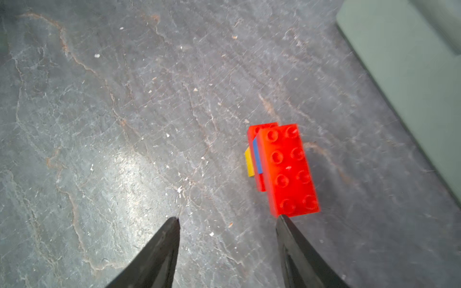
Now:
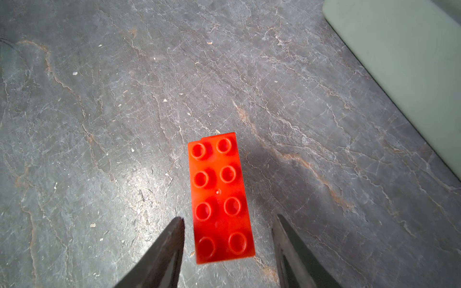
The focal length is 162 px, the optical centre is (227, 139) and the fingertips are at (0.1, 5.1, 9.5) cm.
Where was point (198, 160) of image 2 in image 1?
[273, 143]
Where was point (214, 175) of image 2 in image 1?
[287, 154]
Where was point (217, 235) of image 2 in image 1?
[294, 197]
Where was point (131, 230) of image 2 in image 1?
[174, 206]
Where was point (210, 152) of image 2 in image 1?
[281, 137]
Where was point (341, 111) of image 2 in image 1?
[349, 108]
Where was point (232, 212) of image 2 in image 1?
[304, 181]
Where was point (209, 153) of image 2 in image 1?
[281, 137]
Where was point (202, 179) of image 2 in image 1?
[278, 157]
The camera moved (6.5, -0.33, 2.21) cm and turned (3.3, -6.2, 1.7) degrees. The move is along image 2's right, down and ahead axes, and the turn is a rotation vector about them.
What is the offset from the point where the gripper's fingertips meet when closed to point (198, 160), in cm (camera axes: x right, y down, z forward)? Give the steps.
Same point in image 1: (273, 143)
Lens distortion: small
Corrected for the turn = (273, 143) rotated by (-3.3, 6.2, -1.7) degrees = (293, 151)
Shift in x = 293 - 198 = 95 px
Pixels from centre = 293 - 227 = 66 px
Depth = (focal length × move right - pixels from centre × move ahead) / shift = (162 × 6.5 - 66 × 2.21) / 95 = (1053 - 145.86) / 95 = 907.14 / 95 = 9.5 cm
Right of the camera = (x - centre x) × depth / focal length = (198 - 227) × 9.5 / 162 = -1.7 cm
Down from the camera = (y - centre y) × depth / focal length = (160 - 139) × 9.5 / 162 = 1.2 cm
Offset = (right, down, depth) - fingertips = (-1.7, 1.2, 9.5) - (0.1, 5.1, 9.5) = (-1.8, -3.9, 0.0) cm
If I closed now, would that point be between the fingertips? no
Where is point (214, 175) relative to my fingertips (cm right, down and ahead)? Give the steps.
Same point in image 1: (287, 154)
Lens distortion: small
Corrected for the turn = (287, 154) rotated by (-3.3, 6.2, -1.7) degrees = (309, 162)
Shift in x = 309 - 214 = 95 px
Pixels from centre = 309 - 227 = 82 px
Depth = (focal length × move right - pixels from centre × move ahead) / shift = (162 × 6.5 - 82 × 2.21) / 95 = (1053 - 181.22) / 95 = 871.78 / 95 = 9.2 cm
Right of the camera = (x - centre x) × depth / focal length = (214 - 227) × 9.2 / 162 = -0.7 cm
Down from the camera = (y - centre y) × depth / focal length = (175 - 139) × 9.2 / 162 = 2.0 cm
Offset = (right, down, depth) - fingertips = (-0.7, 2.0, 9.2) - (0.1, 5.1, 9.5) = (-0.8, -3.1, -0.3) cm
If I closed now, would that point be between the fingertips? no
